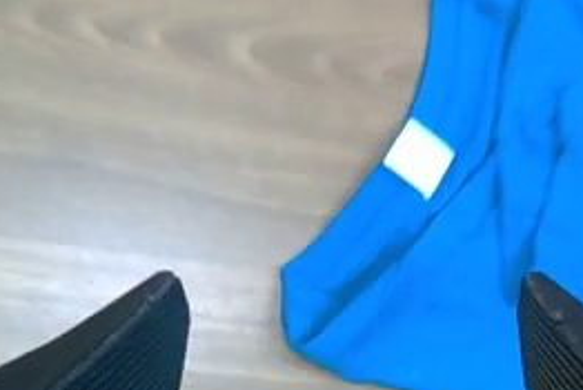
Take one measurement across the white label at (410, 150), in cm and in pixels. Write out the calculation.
True span ≈ 2.5 cm
Edges: (394, 138), (441, 175)
Span in pixels = √((441 − 394)² + (175 − 138)²) = 60 px
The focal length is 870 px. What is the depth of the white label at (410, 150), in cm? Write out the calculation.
Depth = focal length × true span ÷ span in pixels = 870 × 2.5 ÷ 60 = 36.2 cm
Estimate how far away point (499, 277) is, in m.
0.356
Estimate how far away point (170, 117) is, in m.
0.351
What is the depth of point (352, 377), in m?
0.338
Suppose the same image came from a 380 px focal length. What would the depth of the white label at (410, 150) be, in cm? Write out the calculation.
Depth = focal length × true span ÷ span in pixels = 380 × 2.5 ÷ 60 = 15.8 cm
